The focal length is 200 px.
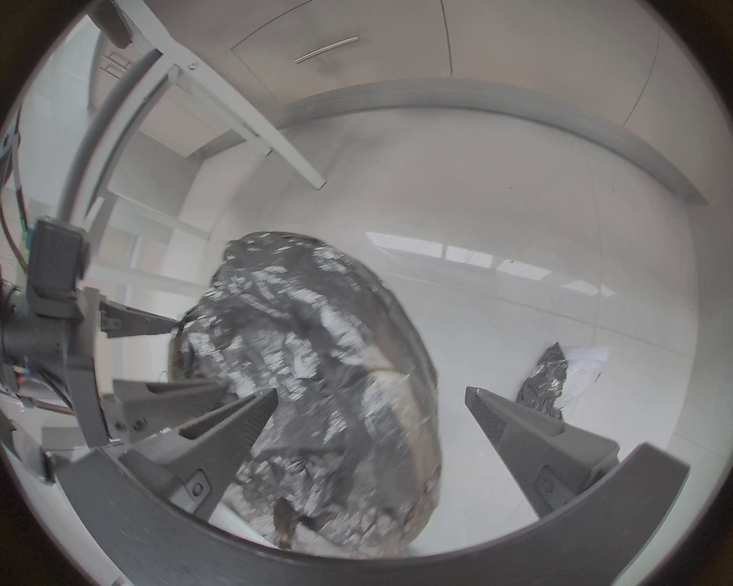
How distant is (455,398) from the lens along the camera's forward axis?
284 millimetres

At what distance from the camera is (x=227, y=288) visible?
0.392ft

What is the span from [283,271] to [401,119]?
0.527m

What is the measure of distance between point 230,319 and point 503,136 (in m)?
0.568

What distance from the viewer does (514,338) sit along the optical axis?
0.874 ft

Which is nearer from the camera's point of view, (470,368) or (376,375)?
(376,375)

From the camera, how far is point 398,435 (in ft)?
0.242

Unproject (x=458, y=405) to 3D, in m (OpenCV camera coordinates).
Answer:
(0.150, 0.184, 0.280)

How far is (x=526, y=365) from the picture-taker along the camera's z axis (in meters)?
0.253

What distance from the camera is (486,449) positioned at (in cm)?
24.9

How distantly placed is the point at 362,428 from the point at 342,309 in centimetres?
5.7

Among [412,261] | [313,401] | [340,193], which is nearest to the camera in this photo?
[313,401]

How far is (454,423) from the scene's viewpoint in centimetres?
27.6

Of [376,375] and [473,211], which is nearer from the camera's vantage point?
[376,375]

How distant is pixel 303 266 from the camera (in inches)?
4.45

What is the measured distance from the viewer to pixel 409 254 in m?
0.343

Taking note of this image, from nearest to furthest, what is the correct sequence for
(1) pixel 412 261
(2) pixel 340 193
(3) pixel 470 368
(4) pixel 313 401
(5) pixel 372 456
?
(5) pixel 372 456, (4) pixel 313 401, (3) pixel 470 368, (1) pixel 412 261, (2) pixel 340 193

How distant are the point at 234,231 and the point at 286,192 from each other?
221 millimetres

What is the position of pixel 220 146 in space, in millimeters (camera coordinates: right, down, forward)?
(-698, -697, 665)

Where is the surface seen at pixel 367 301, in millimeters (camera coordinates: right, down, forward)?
(0, 4, 105)

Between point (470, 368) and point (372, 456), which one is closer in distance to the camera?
point (372, 456)

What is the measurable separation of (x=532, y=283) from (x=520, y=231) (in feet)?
0.304

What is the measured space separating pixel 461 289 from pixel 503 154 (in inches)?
12.07
